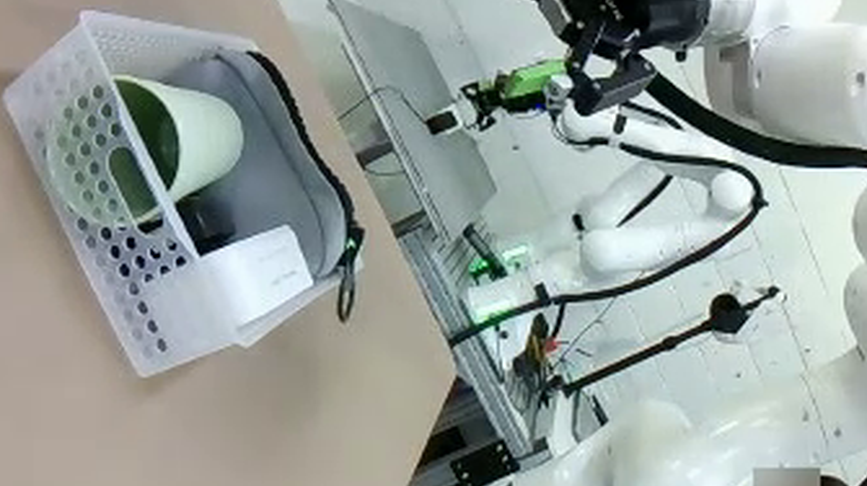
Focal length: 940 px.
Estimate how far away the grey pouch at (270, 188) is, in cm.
69.7
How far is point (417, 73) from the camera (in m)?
2.104
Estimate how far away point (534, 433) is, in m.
2.135
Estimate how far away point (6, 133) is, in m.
0.494
